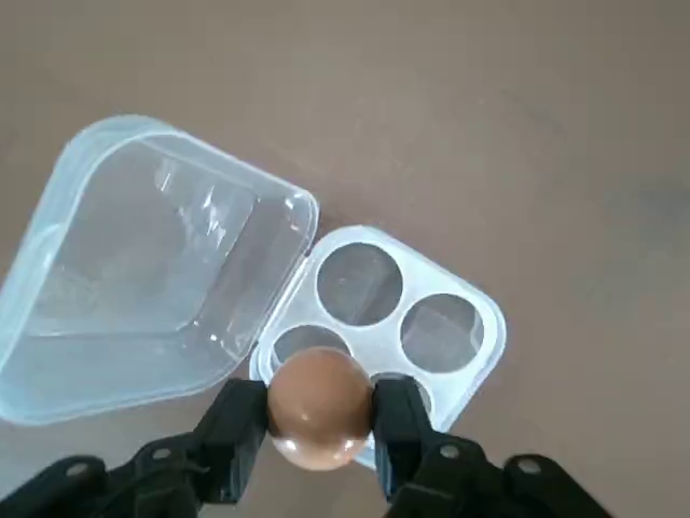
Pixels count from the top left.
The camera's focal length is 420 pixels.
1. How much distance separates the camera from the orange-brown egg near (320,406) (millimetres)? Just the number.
122
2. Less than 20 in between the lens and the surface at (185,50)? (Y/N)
Y
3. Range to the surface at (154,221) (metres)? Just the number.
0.15
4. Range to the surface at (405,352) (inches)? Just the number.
9
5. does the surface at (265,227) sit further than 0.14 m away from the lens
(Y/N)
Y
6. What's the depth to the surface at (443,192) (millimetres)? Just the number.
219
